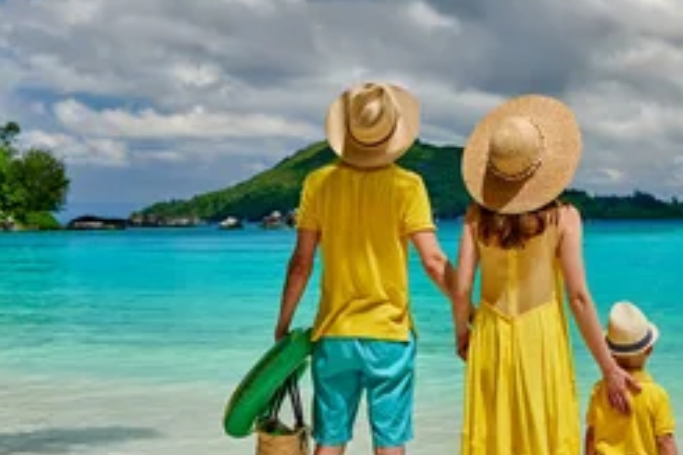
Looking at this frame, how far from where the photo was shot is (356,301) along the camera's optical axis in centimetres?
508

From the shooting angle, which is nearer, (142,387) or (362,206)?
(362,206)

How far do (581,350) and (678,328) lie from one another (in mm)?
4249

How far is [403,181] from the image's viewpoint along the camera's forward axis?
5096mm

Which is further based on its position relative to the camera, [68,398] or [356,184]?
[68,398]

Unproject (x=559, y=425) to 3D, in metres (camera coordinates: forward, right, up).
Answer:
(4.75, 0.94, -0.86)

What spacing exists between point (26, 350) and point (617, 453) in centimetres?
1633

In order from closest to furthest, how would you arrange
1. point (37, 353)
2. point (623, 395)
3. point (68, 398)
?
1. point (623, 395)
2. point (68, 398)
3. point (37, 353)

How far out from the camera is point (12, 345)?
67.8 feet

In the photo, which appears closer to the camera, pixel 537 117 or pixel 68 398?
pixel 537 117

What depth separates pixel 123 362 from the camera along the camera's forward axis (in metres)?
18.1

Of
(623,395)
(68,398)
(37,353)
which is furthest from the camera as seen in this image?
(37,353)

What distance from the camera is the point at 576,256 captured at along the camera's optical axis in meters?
4.75

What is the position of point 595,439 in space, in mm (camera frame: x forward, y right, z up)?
(4865, 1125, -941)

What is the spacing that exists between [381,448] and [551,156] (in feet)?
5.10

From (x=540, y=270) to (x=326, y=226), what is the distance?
3.36 ft

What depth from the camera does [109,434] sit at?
11261 mm

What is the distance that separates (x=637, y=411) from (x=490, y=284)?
841 mm

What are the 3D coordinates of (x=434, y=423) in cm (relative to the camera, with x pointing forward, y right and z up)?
(1153, 97, -203)

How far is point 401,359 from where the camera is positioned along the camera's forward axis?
5.09m

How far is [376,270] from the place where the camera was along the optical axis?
5.03 meters

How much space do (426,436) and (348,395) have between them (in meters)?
5.75

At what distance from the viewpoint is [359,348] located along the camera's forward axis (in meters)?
5.07
